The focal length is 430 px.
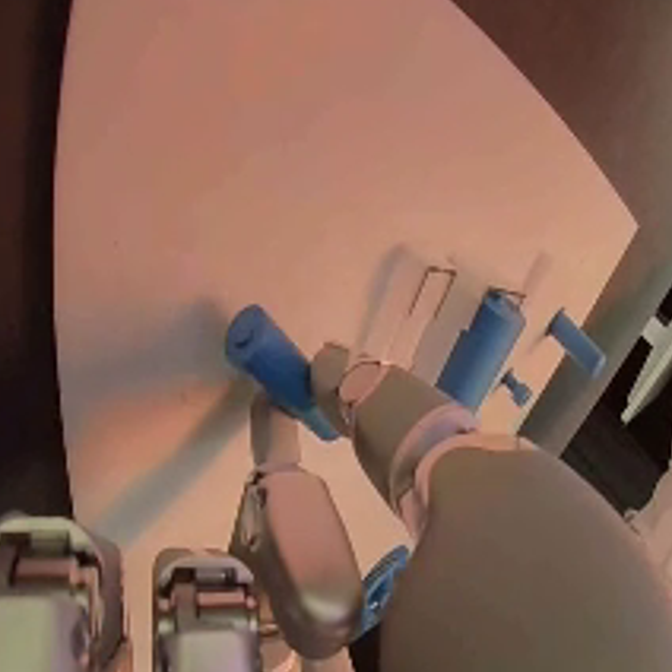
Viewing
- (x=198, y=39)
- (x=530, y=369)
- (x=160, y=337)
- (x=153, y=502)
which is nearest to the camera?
(x=198, y=39)

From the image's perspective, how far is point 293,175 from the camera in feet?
0.383

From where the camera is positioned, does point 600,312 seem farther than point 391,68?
Yes

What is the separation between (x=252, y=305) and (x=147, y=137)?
1.93 inches

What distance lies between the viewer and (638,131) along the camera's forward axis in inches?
9.20

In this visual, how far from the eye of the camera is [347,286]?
0.489 ft

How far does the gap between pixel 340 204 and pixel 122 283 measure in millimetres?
64

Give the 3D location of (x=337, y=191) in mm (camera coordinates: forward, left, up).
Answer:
(128, 0, 34)

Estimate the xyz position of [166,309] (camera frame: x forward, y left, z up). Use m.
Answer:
(0.110, 0.044, 0.007)

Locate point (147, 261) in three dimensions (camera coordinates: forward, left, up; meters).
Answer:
(0.101, 0.045, 0.016)

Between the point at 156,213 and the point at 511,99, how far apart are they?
130mm

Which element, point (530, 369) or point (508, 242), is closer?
point (508, 242)

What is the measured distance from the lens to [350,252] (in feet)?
0.466

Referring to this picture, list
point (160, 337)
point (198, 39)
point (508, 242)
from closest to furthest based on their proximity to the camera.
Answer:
point (198, 39) < point (160, 337) < point (508, 242)

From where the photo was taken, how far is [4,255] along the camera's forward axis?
80 mm

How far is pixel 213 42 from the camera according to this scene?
88 millimetres

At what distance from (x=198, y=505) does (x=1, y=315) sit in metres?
0.092

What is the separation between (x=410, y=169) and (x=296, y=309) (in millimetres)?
52

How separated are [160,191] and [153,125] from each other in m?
0.012

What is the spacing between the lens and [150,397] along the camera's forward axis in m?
0.118

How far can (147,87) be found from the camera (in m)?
0.083

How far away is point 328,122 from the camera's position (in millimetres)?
115

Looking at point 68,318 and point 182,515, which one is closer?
point 68,318
